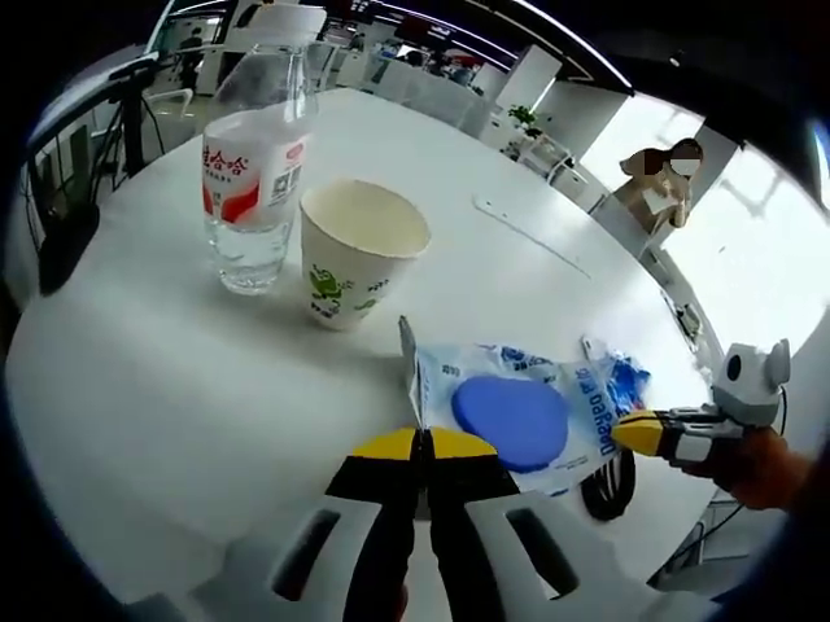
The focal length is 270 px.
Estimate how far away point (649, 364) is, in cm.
40.0
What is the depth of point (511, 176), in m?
0.666
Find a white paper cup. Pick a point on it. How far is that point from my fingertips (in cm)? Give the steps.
Where the fingertips would meet: at (417, 414), depth ≈ 12.4 cm
White paper cup: at (365, 233), depth ≈ 17.0 cm
Forward = object depth − fingertip depth = 17.0 − 12.4 = 4.6 cm
Right of the fingertips ≈ -3.5 cm
Down from the fingertips ≈ -9.9 cm
Total distance = √(forward² + right² + down²) = √(4.6² + (-3.5)² + (-9.9)²) = 11.5 cm
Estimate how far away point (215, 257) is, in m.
0.134
